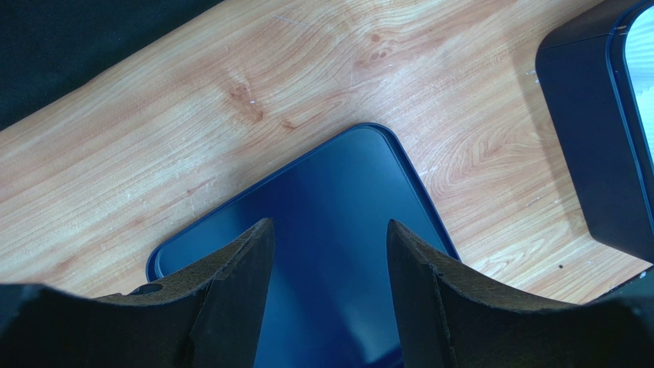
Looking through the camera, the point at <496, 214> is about 25 cm away.
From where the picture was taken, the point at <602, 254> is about 28 cm away.
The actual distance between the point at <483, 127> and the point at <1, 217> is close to 31 cm.
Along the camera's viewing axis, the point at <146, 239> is 21 cm out.
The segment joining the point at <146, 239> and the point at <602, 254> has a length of 36 cm.
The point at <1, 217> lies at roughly 20 cm from the camera.
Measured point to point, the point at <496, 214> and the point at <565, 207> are 6 cm apart.
